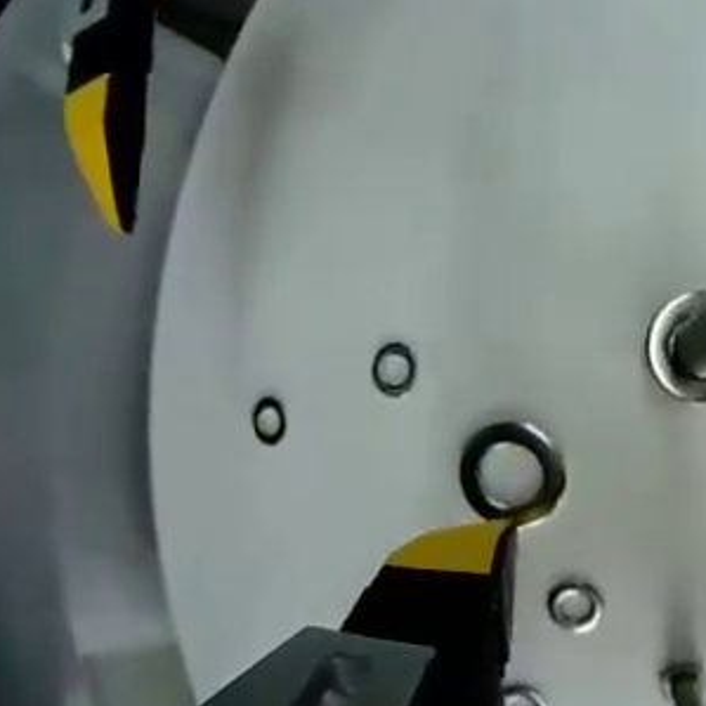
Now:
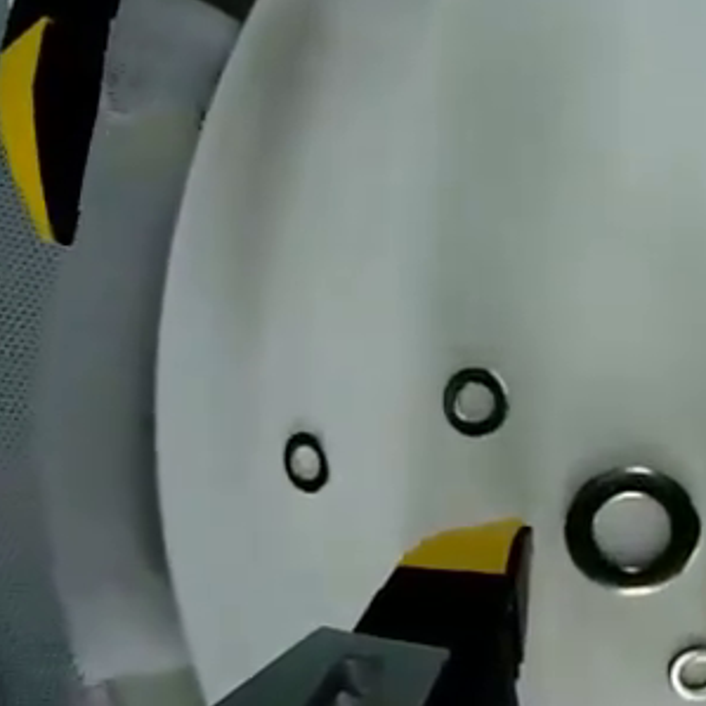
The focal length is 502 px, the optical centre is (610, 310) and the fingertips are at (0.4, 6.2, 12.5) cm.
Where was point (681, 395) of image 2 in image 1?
[549, 365]
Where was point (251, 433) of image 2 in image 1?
[229, 398]
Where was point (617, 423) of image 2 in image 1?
[499, 387]
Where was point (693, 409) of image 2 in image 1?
[560, 377]
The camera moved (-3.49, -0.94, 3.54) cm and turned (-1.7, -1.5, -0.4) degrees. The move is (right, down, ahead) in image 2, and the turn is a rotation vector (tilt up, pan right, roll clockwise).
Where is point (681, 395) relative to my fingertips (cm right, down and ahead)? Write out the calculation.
Match in image 1: (549, 365)
Lens distortion: small
Without the rotation = (549, 365) rotated by (1.7, 1.5, 0.4) degrees = (562, 349)
Parallax in x = 562 - 681 = -119 px
Pixels from centre = 562 - 610 = -48 px
Depth = (focal length * move right - pixels from centre * move ahead) / parallax = (502 * (-3.49) - (-48) * 3.54) / (-119) = (-1751.98 - (-169.92)) / (-119) = -1582.06 / (-119) = 13.3 cm
Right of the camera = (x - centre x) * depth / focal length = (681 - 610) * 13.3 / 502 = 1.9 cm
Down from the camera = (y - centre y) * depth / focal length = (395 - 310) * 13.3 / 502 = 2.3 cm
From the fingertips = (right, down, depth) - fingertips = (1.9, 2.3, 13.3) - (0.4, 6.2, 12.5) = (1.5, -3.9, 0.8) cm
Between the fingers? no
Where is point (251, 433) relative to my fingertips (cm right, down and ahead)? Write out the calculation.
Match in image 1: (229, 398)
Lens distortion: significant, but it mostly cancels in the depth
Without the rotation = (229, 398) rotated by (1.7, 1.5, 0.4) degrees = (250, 379)
Parallax in y = 379 - 433 = -54 px
Pixels from centre = 379 - 310 = 69 px
Depth = (focal length * move down - pixels from centre * move ahead) / parallax = (502 * (-0.94) - 69 * 3.54) / (-54) = (-471.88 - 244.26) / (-54) = -716.14 / (-54) = 13.3 cm
Right of the camera ~ -12.0 cm
Down from the camera ~ 4.1 cm
From the fingertips = (right, down, depth) - fingertips = (-12.0, 4.1, 13.3) - (0.4, 6.2, 12.5) = (-12.4, -2.1, 0.8) cm
Between the fingers? no
